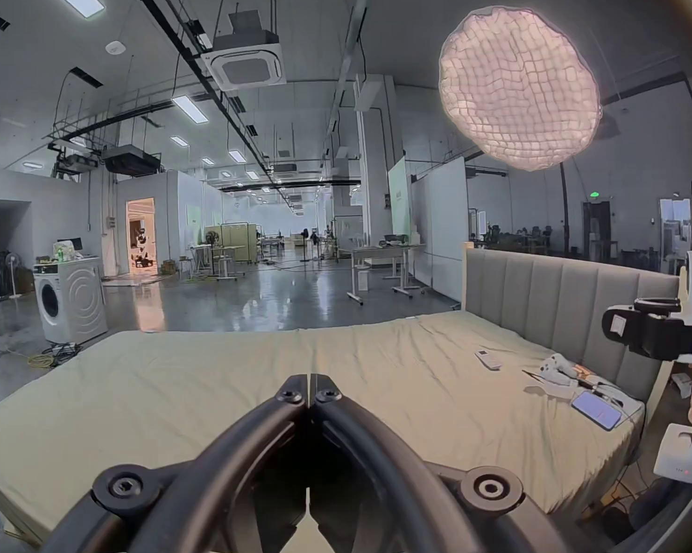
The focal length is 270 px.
Q1. Which one is closer to the lens, pixel (208, 300) or pixel (254, 221), in this image?
A1. pixel (208, 300)

Q2. From pixel (254, 221), how far is pixel (387, 140) in feet?
A2. 14.4 ft

Q3. Out of pixel (387, 140) and pixel (280, 157), which one is the farther away?
A3. pixel (280, 157)

Q4. How far does pixel (375, 135) lie from the point of view of this shot in feet?
A4. 20.2 ft

Q5. what's the real distance pixel (280, 157) to pixel (148, 164)
Measure in feet.
A5. 13.8 ft

Q6. Estimate how far from the lens pixel (300, 183) is. Measure in feet.
A6. 24.1 ft

Q7. If I'm looking through this camera, how far away is pixel (148, 164) in feet?
A7. 17.7 ft

